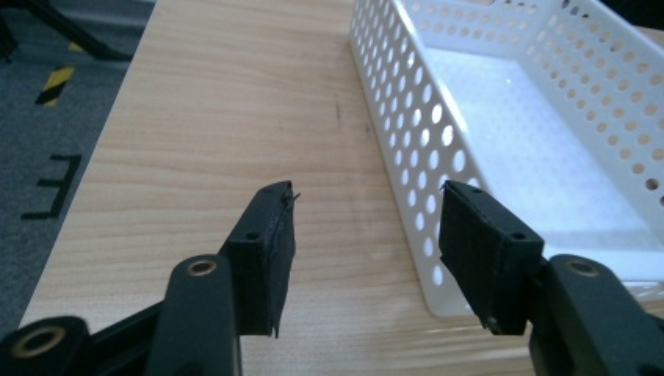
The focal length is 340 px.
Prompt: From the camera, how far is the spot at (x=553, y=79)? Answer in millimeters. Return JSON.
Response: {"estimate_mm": 320}

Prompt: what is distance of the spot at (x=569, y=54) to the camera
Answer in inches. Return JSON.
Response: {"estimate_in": 12.1}

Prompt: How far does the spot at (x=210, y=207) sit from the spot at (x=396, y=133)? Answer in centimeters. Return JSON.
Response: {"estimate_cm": 11.8}

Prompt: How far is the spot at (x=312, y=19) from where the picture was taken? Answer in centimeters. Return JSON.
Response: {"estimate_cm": 34.2}

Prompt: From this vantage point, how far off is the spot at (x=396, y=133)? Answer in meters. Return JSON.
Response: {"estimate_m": 0.212}

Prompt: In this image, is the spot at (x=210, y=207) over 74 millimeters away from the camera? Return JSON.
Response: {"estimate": true}

